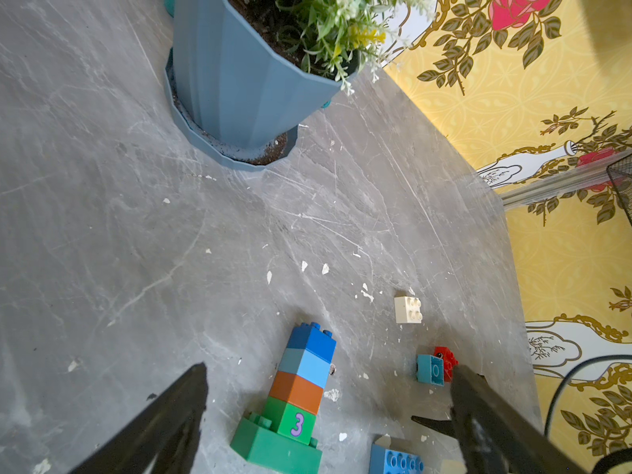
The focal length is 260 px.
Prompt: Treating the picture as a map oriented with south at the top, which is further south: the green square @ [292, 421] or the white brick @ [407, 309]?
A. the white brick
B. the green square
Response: A.

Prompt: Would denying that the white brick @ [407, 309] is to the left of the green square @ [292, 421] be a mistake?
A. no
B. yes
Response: A.

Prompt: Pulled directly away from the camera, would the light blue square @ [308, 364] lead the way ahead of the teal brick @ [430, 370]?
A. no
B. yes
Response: A.

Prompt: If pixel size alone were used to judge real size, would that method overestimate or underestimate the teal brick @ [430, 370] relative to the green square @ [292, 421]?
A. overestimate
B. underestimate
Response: B.

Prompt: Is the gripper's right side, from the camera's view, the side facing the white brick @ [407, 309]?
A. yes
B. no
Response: A.

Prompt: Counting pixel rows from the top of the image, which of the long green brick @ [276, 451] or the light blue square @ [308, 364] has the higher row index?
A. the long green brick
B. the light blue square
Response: A.

